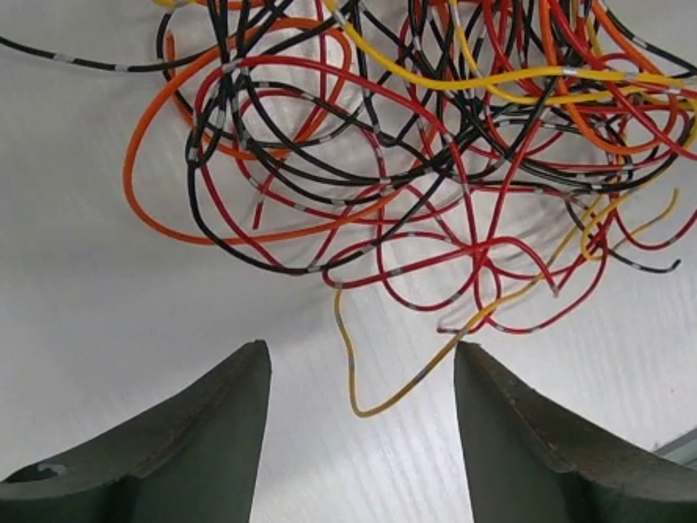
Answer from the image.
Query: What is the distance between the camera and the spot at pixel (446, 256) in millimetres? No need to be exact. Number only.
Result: 177
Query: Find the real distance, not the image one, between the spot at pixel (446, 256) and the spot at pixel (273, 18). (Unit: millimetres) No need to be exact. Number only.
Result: 78
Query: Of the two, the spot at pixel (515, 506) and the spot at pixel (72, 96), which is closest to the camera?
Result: spot at pixel (515, 506)
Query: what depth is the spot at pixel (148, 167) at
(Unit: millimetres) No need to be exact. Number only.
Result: 159
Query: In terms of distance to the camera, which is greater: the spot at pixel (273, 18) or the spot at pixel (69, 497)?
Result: spot at pixel (273, 18)
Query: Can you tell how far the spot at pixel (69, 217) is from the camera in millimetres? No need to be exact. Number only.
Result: 157
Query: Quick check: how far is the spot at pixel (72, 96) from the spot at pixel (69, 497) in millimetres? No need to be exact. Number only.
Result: 120
